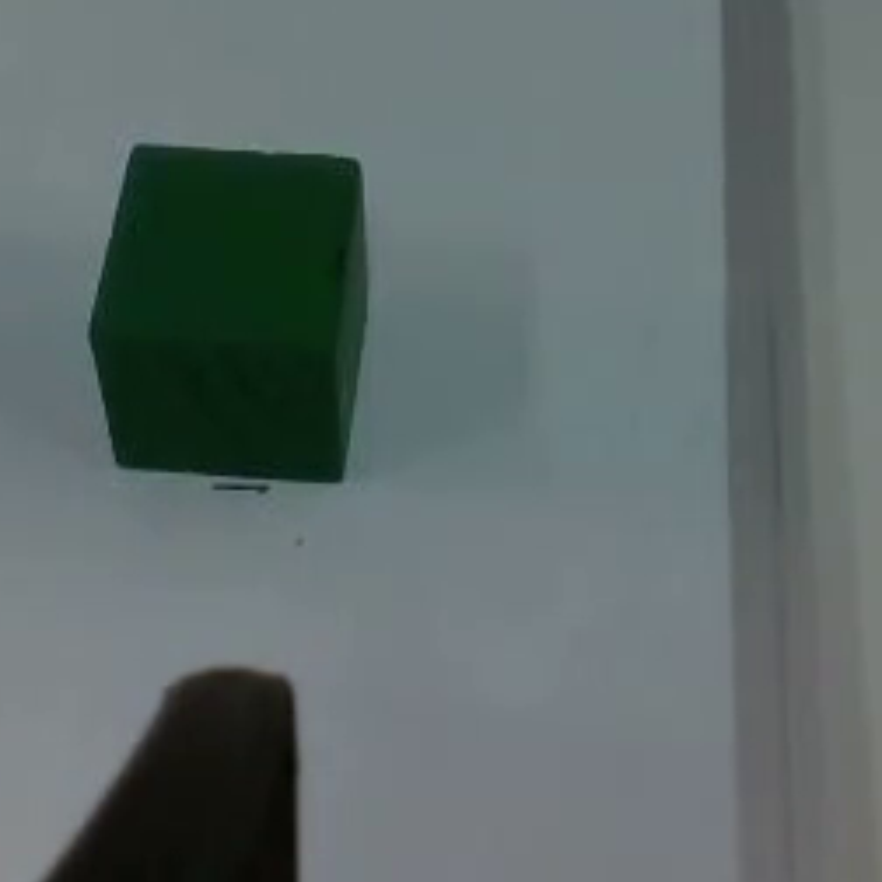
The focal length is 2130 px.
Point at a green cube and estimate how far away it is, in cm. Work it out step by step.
Position in the image: (232, 295)
Edge pixels: (220, 472), (238, 151)
Size in pixels = √((238 − 220)² + (472 − 151)²) = 322 px
Actual size ≈ 6.7 cm
Distance from the camera = focal length × actual size ÷ size in pixels = 2130 × 6.7 ÷ 322 = 44.3 cm
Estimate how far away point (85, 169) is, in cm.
50.8
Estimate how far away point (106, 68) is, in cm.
53.0
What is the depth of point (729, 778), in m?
0.397
